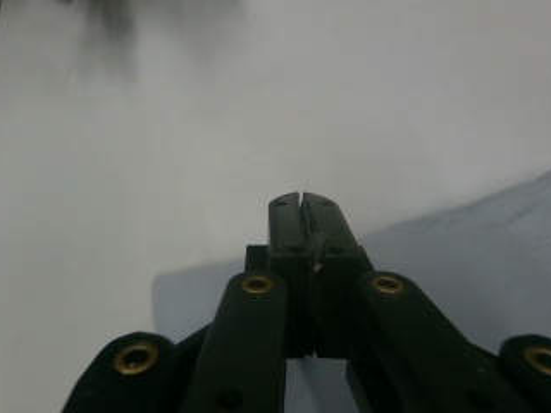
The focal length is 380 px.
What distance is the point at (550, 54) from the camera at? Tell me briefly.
About 264 mm from the camera.

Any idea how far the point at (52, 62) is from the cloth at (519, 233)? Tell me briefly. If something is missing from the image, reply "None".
About 300 mm, straight-line.

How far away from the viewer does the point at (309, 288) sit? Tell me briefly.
About 81 mm from the camera.

